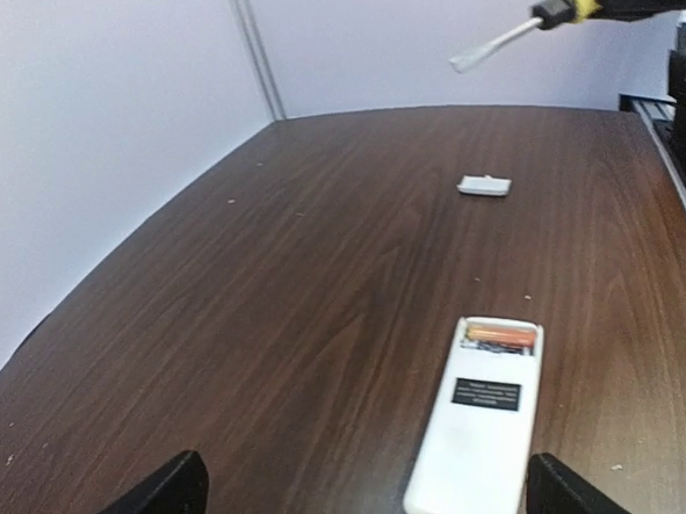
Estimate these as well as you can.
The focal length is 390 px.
Prompt: Could you check if point (x=93, y=378) is closer to the camera than 7.4 in? Answer yes or no.
Response: no

Prompt: Could you check if point (x=664, y=318) is closer to the camera than 19 in? Answer yes or no.
Response: yes

Prompt: Could you check if point (x=627, y=301) is closer to the camera than 5 in? Answer yes or no.
Response: no

Prompt: Could you check if point (x=232, y=319) is closer to the camera than 6 in? Answer yes or no.
Response: no

Prompt: Could you check if point (x=211, y=130) is closer to the camera than 10 in? Answer yes or no.
Response: no

